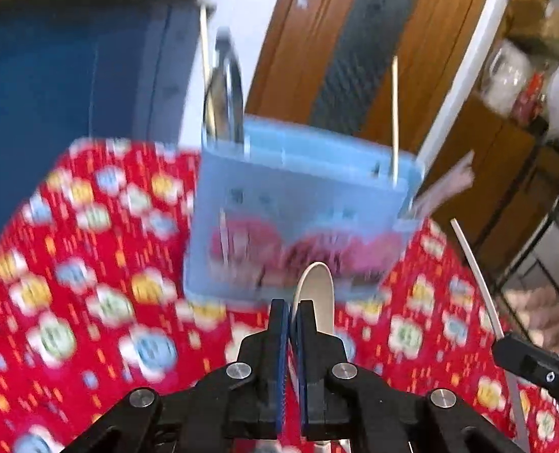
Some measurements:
Operator: What's the straight distance from the pale blue utensil box near 302,209 over to point 445,213 (cm)? Roughly is fine. Tell me briefly.
Robot: Close to 113 cm.
Operator: What's the straight distance from point 455,145 over to point 288,222 (cm)? Roughly is fine. Tell me briefly.
Robot: Close to 125 cm.
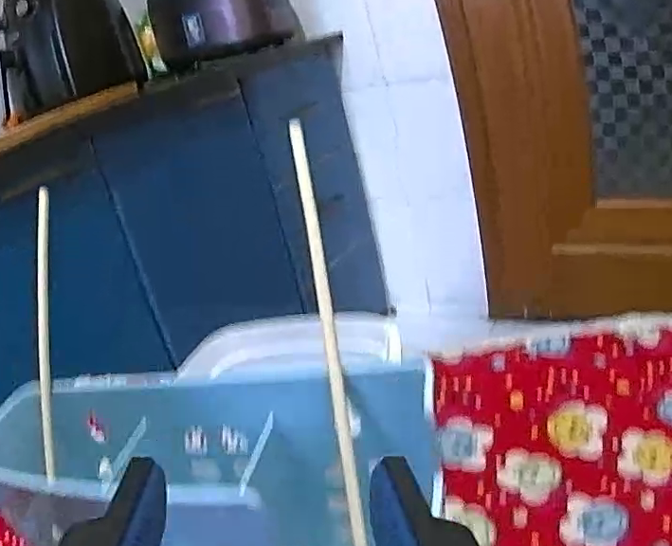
Operator: What's the straight distance from point 49,82 over to point 629,522 (cm)? Roughly is fine. Tell me briefly.
Robot: Close to 107 cm.
Operator: What's the straight distance from point 59,494 over to point 72,273 (cm)? Roughly is fine. Tell me briefly.
Robot: Close to 64 cm.
